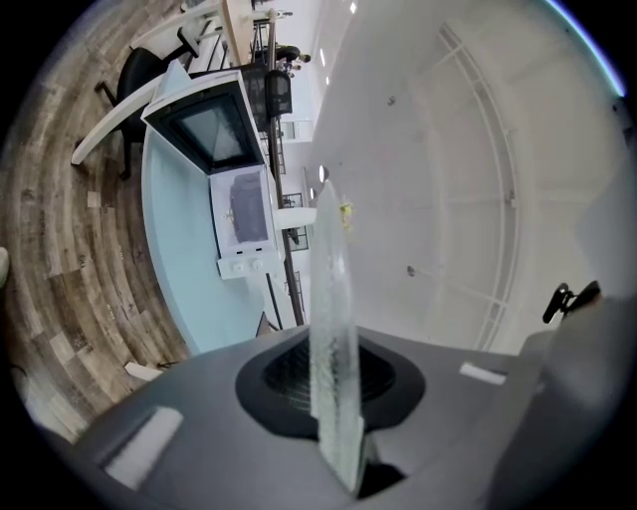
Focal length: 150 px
The camera sees the spot at pixel 200,273 at a depth of 0.4 m.
The vector from the spot at pixel 437,182 to the spot at pixel 232,315 has a length of 3.2 m.
From the lens, the spot at pixel 381,168 is about 3.2 m away.
The spot at pixel 365,181 is at a depth of 3.8 m.
The spot at pixel 202,292 appears at a camera distance of 0.4 m.
The distance between the camera and the spot at pixel 409,314 comes out to 3.1 m.
From the camera, the spot at pixel 437,182 is more distant than the spot at pixel 232,315 by 1.5 m.
